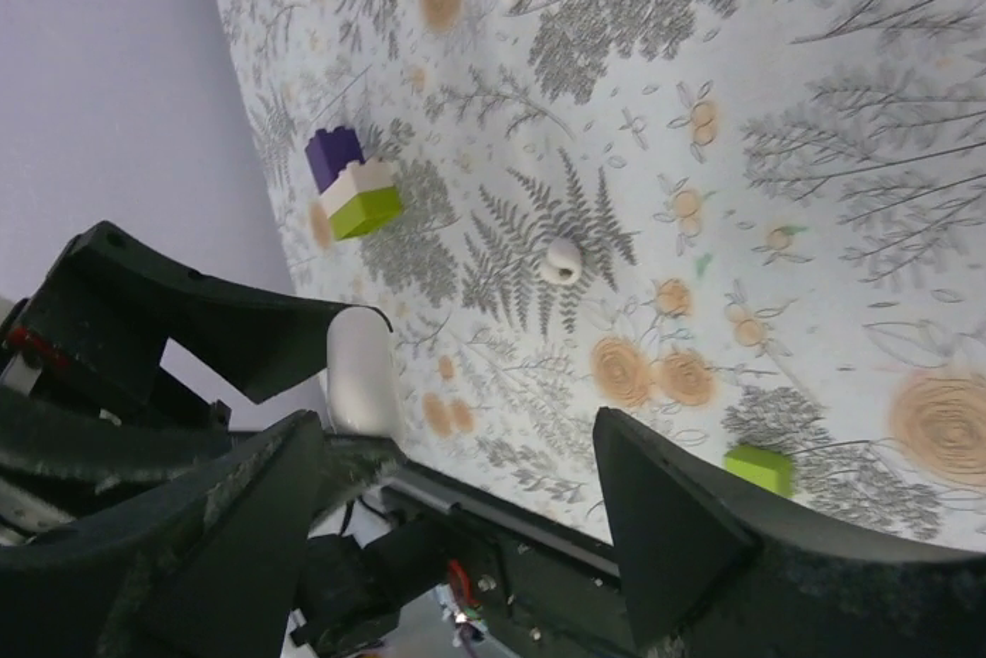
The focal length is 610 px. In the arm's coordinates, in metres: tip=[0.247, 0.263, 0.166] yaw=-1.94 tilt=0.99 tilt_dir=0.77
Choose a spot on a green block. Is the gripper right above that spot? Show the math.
Green block: pixel (753, 463)
Going straight down, the gripper lands at: (804, 271)
Gap right in the picture: about 0.007 m (measured parallel to the ground, though from here the point appears left of the landing spot)
Gap up in the picture: about -0.082 m
Picture right, in the arm's axes = (cos(yaw), sin(yaw)) = (cos(-1.94), sin(-1.94)) = (-0.361, -0.933)
Picture up, in the arm's axes = (-sin(yaw), cos(yaw)) = (0.933, -0.361)
Move = gap right * picture right + gap up * picture up = 0.007 * (-0.361, -0.933) + (-0.082) * (0.933, -0.361) = (-0.079, 0.023) m
Goal = tip + move = (0.247, 0.263) + (-0.079, 0.023) = (0.168, 0.286) m
Length of the move = sqrt((-0.079)^2 + 0.023^2) = 0.082 m
Lined up (within 0.02 m)? 0.082 >= 0.02, so no
